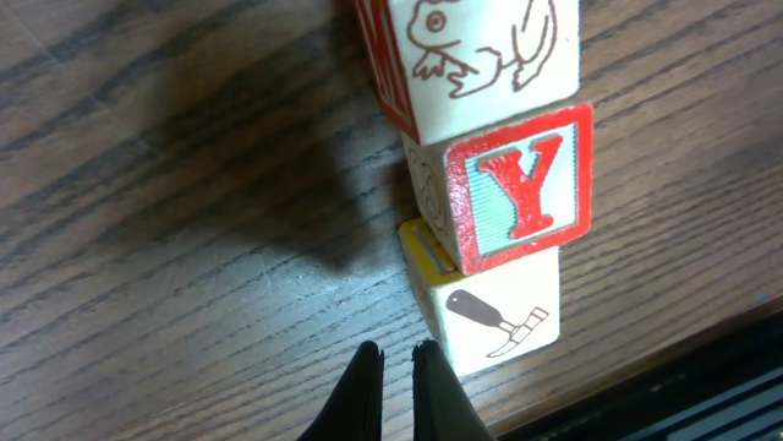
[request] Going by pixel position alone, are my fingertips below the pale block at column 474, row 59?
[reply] Yes.
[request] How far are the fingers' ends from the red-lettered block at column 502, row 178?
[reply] Distance is 52 mm.
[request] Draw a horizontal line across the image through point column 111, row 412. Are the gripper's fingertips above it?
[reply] Yes.
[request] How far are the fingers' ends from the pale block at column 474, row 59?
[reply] Distance is 69 mm.
